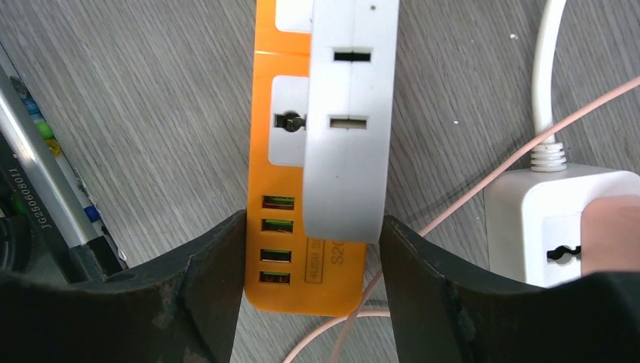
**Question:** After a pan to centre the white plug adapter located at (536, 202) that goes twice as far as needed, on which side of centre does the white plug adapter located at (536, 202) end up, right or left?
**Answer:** left

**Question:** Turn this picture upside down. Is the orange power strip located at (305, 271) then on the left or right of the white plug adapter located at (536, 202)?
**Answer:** right

